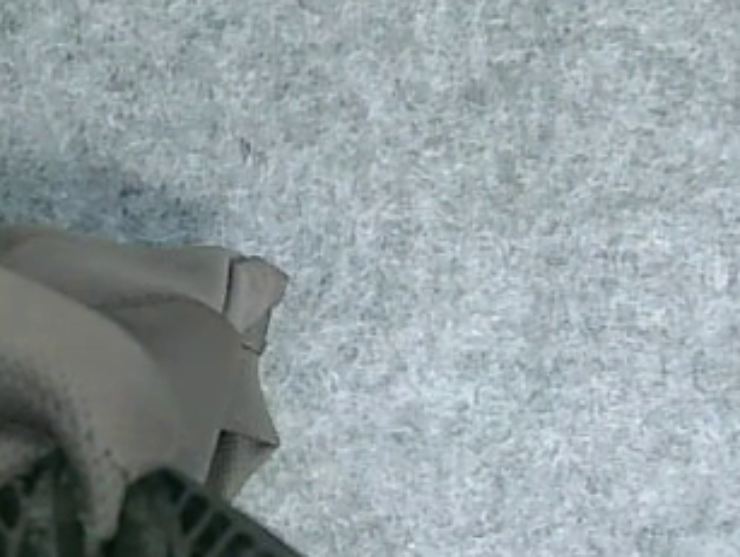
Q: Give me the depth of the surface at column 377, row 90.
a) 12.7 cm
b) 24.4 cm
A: b)
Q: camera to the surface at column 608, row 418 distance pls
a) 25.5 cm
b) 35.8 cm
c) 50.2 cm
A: a)
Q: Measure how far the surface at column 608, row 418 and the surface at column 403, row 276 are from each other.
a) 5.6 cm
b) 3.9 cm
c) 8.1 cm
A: a)
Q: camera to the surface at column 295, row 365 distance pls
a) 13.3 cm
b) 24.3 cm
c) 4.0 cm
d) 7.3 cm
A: b)
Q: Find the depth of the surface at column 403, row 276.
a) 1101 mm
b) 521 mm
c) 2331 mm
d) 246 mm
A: d)
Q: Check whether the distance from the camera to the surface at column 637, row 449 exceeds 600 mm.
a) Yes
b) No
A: b)
